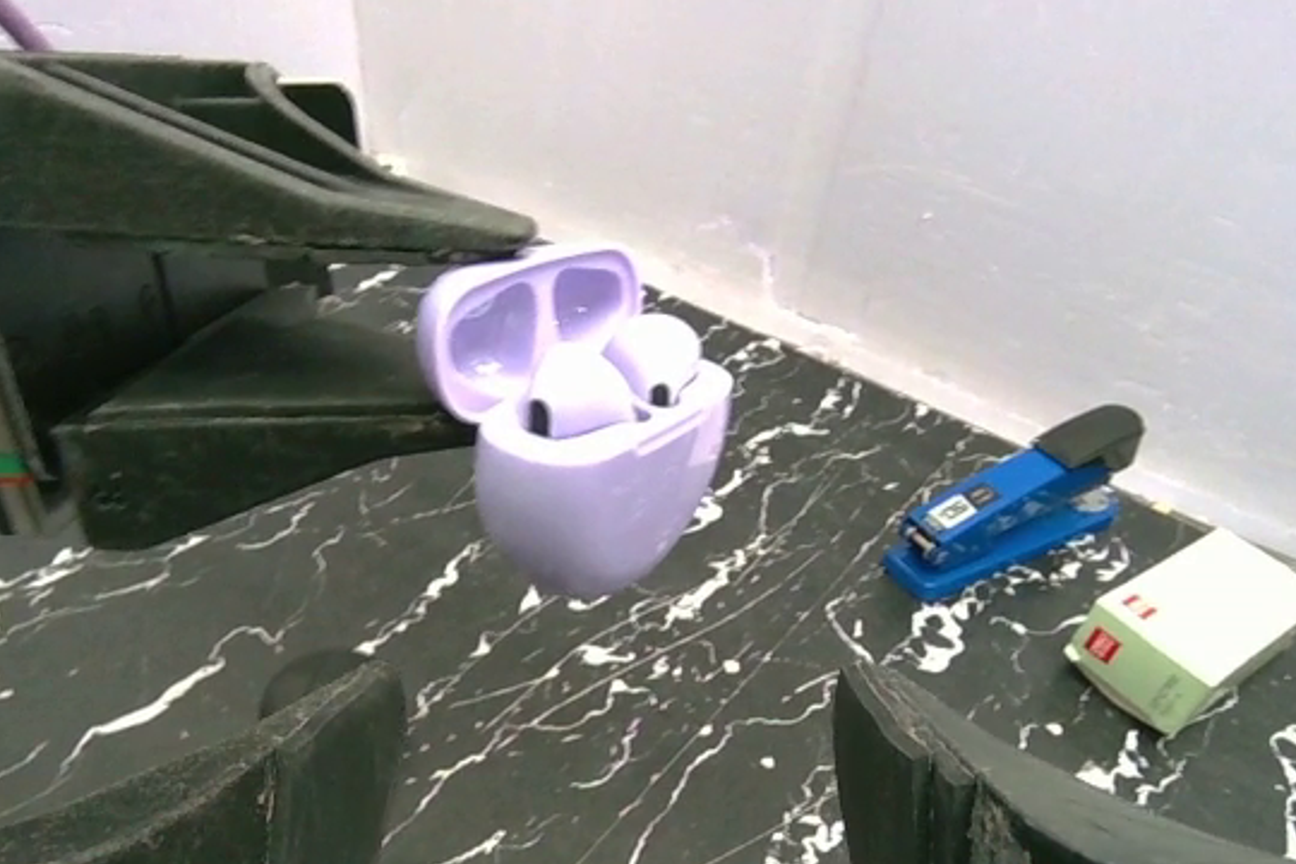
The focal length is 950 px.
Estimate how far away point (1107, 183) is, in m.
0.485
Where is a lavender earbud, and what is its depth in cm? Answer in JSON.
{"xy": [654, 349], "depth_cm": 14.0}
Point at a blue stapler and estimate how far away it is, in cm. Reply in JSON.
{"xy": [1042, 498], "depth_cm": 45.1}
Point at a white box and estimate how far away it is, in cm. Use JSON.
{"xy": [1186, 630], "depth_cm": 38.8}
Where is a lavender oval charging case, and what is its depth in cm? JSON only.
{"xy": [589, 510], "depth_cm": 12.9}
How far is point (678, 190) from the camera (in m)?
0.635
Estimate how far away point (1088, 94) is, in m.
0.469
